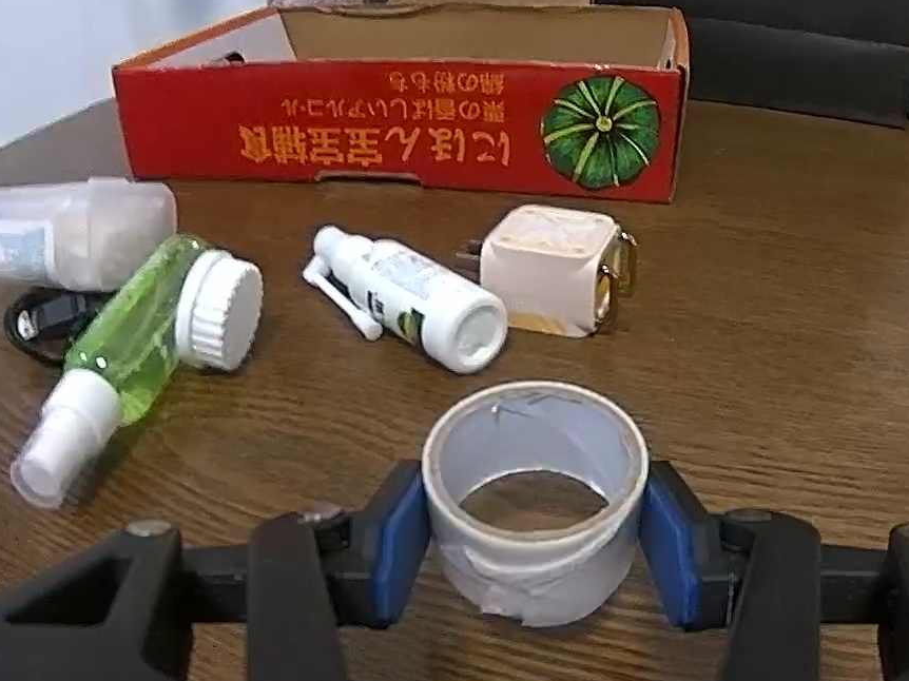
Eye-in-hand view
The z-distance from the camera to the red cardboard box is 0.384 m.
Width-wise, the small white bottle seen at x=402, y=291 comes in at 0.028 m.
The distance from the camera to the white tape roll comes out to 0.124 m.
The straight-line distance between the white tape roll seen at x=547, y=577 and the small white bottle seen at x=402, y=291 is 0.157 m.
